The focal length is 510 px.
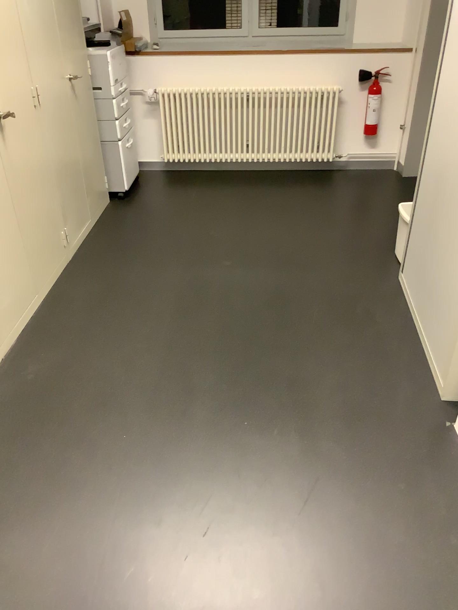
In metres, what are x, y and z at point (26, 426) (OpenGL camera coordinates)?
(-0.77, -0.49, -1.95)

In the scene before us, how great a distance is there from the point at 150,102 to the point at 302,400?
3.20 meters

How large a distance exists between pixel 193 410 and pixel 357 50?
352 cm

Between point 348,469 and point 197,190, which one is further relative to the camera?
point 197,190

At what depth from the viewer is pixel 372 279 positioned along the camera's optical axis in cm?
285

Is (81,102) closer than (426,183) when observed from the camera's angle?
No

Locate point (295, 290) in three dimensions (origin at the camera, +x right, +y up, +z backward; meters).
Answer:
(0.37, 0.04, -2.77)

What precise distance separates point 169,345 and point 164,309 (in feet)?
1.01

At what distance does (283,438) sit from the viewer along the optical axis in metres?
1.88

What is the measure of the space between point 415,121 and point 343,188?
1560mm

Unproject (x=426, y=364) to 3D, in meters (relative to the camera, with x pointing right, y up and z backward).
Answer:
(0.87, -0.29, -2.21)

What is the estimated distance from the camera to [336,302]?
266 cm

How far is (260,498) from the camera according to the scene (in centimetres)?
166

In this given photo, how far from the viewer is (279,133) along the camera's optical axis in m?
4.31

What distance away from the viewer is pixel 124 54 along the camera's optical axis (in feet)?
12.7

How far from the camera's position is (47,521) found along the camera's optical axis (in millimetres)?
1598

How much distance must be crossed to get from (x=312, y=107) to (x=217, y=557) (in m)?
3.64

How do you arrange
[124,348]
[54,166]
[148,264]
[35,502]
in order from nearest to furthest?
[35,502]
[124,348]
[54,166]
[148,264]

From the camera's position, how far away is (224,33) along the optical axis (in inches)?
183

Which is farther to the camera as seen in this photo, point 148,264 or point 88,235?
point 88,235

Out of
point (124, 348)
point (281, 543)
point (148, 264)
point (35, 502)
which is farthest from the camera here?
point (148, 264)

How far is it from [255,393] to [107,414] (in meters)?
0.60

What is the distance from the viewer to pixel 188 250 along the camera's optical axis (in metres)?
3.21
